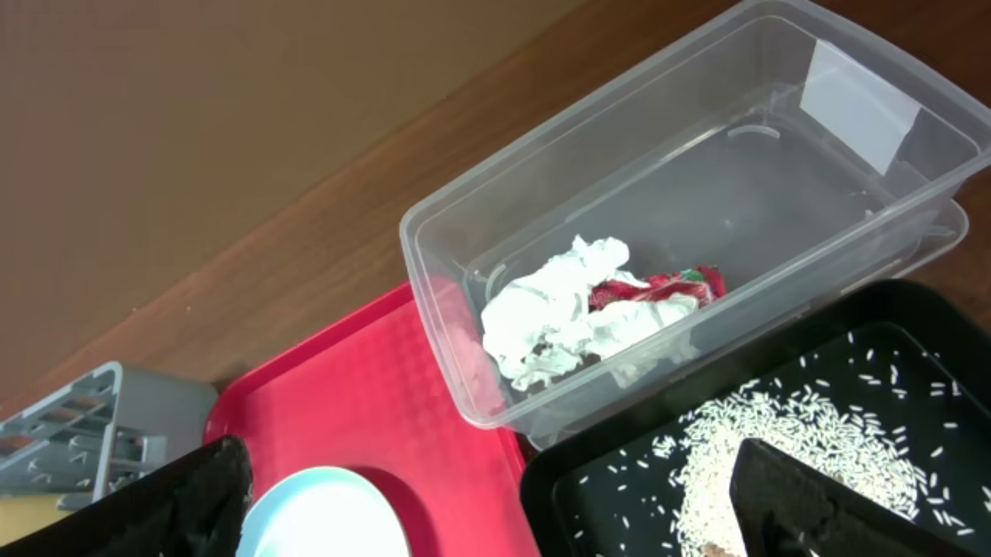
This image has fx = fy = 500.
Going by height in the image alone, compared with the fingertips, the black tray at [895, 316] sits higher.
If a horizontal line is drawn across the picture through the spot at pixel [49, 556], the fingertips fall above it.
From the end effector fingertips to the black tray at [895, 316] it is 329 mm.
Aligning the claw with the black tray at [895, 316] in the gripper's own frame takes 249 mm right and 78 mm down.
